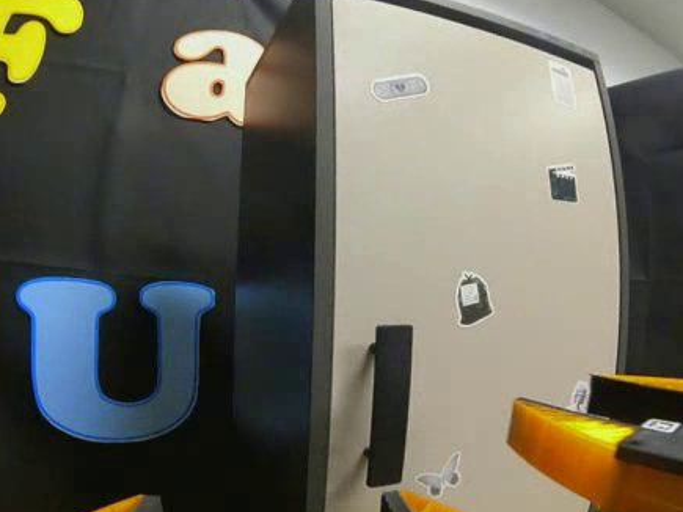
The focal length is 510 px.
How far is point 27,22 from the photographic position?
70.1 centimetres

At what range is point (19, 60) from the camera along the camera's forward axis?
2.250 ft

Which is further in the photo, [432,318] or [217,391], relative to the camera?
[217,391]

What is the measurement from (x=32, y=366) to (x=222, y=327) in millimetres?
319

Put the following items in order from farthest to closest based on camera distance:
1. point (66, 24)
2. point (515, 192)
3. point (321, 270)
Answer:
point (66, 24) → point (515, 192) → point (321, 270)

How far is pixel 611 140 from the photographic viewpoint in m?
0.554

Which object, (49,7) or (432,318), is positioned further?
(49,7)

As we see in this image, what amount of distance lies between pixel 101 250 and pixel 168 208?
0.462ft

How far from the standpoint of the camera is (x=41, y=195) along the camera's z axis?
68.6cm

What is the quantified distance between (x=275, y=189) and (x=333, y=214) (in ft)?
0.431

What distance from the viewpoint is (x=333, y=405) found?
379mm

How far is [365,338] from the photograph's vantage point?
0.398 m

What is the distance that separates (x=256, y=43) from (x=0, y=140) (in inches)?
22.48

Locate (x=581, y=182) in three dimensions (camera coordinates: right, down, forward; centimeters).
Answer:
(27.6, -9.3, 52.2)

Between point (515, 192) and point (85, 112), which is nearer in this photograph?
point (515, 192)

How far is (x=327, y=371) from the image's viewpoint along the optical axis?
0.376 metres

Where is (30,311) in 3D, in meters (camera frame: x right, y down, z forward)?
(-0.468, 0.097, 0.652)

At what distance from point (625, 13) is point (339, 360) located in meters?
2.743

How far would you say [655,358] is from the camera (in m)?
1.271

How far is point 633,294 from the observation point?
4.441 feet

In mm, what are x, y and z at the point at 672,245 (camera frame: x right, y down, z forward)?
(1005, -37, 1278)

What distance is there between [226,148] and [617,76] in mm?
1916

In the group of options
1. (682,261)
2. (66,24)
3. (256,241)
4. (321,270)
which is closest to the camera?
(321,270)
